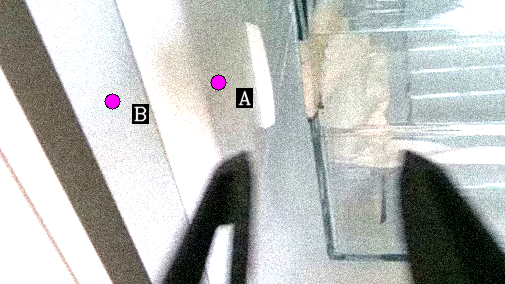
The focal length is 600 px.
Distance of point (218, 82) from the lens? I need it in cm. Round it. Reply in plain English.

Close to 20 centimetres.

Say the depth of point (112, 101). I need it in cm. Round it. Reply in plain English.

Roughly 20 centimetres from the viewpoint.

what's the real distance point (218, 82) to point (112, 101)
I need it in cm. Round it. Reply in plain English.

I'd say 3 centimetres.

